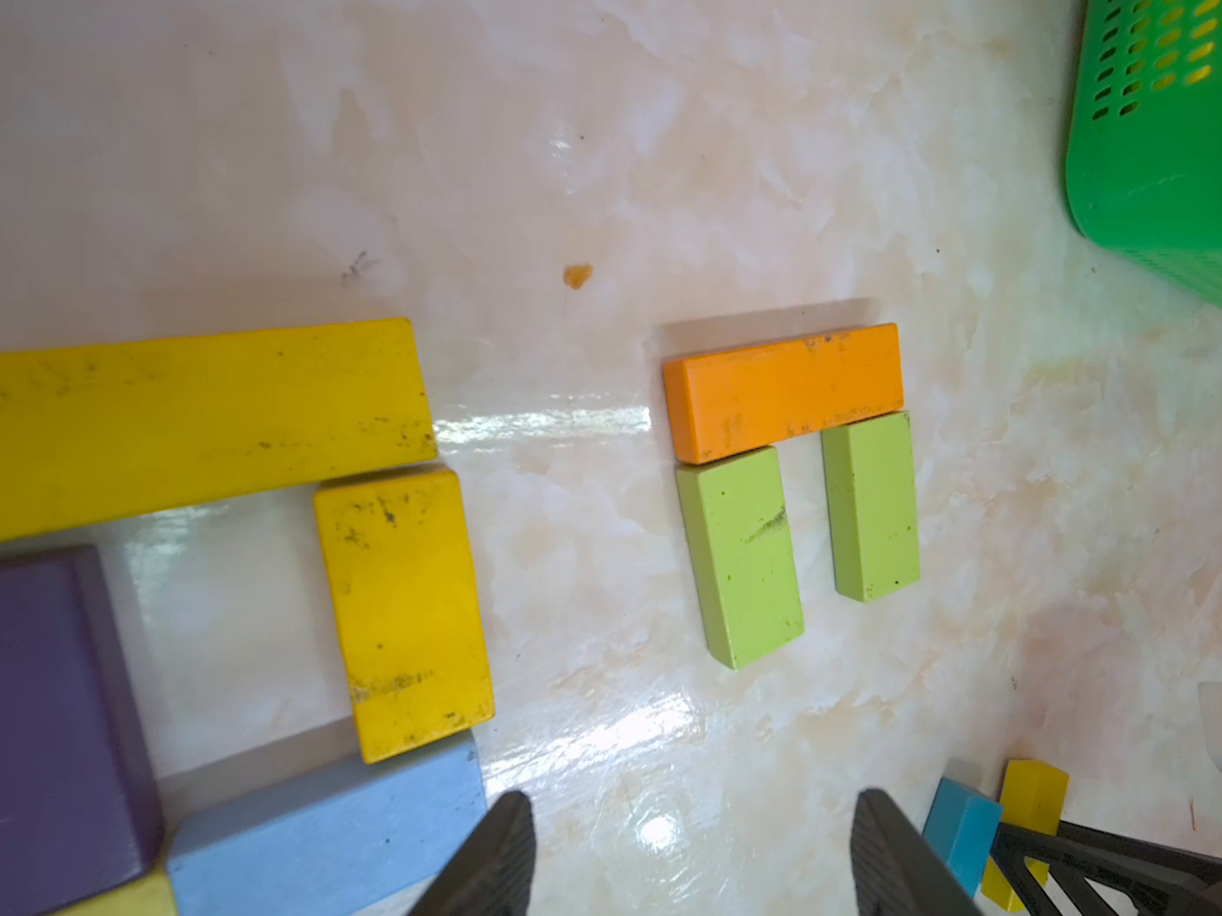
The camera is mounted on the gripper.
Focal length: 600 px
Prompt: Not the length, the width: how wide is the light blue block @ (x=279, y=862)?
(A) 0.057 metres
(B) 0.031 metres
Response: B

Prompt: Tell me the distance between the long yellow block @ (x=43, y=440) and the orange block @ (x=752, y=396).
(A) 0.305 metres
(B) 0.619 metres
(C) 0.151 metres
(D) 0.074 metres
Response: C

Prompt: Guess how far the orange block @ (x=752, y=396) is from the lens.
(A) 0.542 metres
(B) 0.178 metres
(C) 0.311 metres
(D) 0.945 metres
Response: B

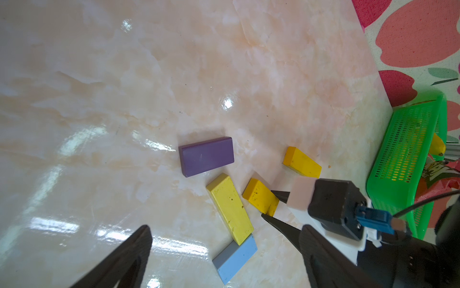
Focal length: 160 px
Prompt: Not the length, the width: how wide is the long yellow block @ (x=221, y=188)?
(A) 0.031 metres
(B) 0.019 metres
Response: A

Prompt: Tell me the distance between the purple block @ (x=206, y=155) and the short yellow block @ (x=257, y=194).
(A) 0.152 metres
(B) 0.373 metres
(C) 0.097 metres
(D) 0.238 metres
Response: C

Prompt: Guess how far the long yellow block @ (x=221, y=188) is from the lens.
(A) 0.353 metres
(B) 0.100 metres
(C) 0.188 metres
(D) 0.663 metres
Response: C

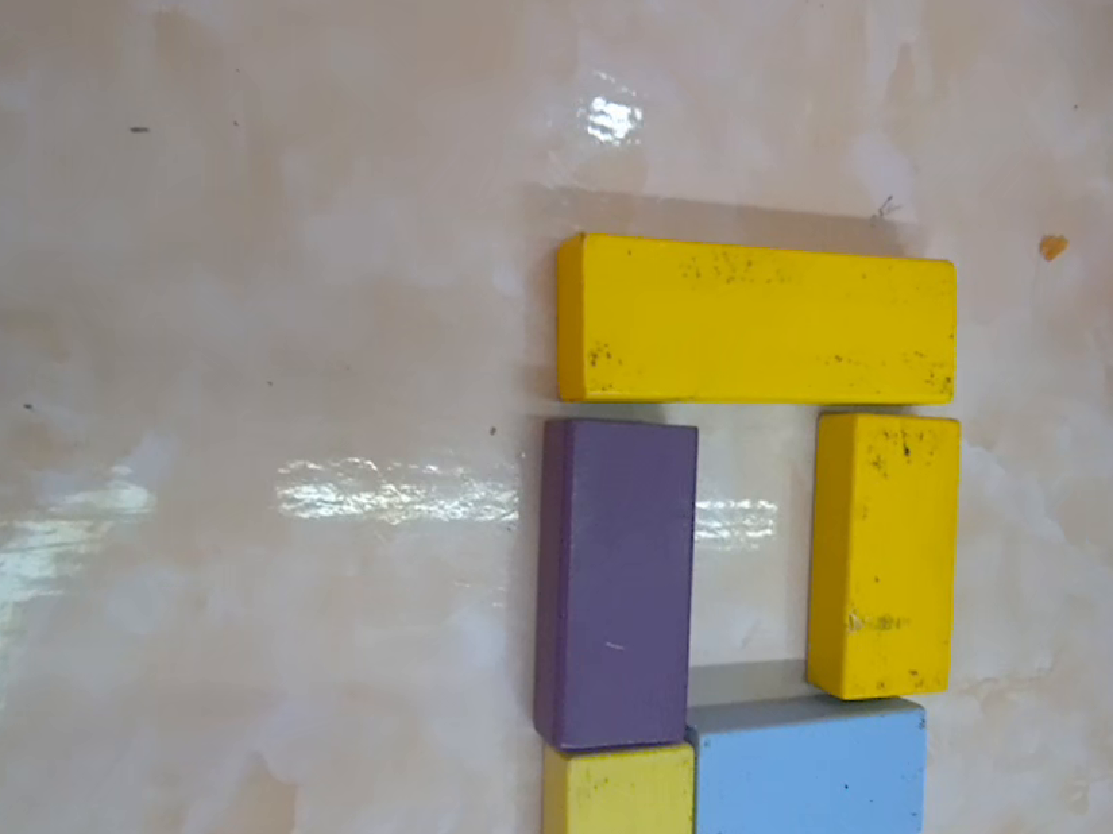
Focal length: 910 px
Prompt: Tell me the distance between the short yellow block @ (x=881, y=591) and the long yellow block @ (x=692, y=321).
(A) 0.072 metres
(B) 0.125 metres
Response: A

Prompt: Guess how far the long yellow block @ (x=692, y=321) is from the lens.
(A) 0.094 metres
(B) 0.179 metres
Response: B

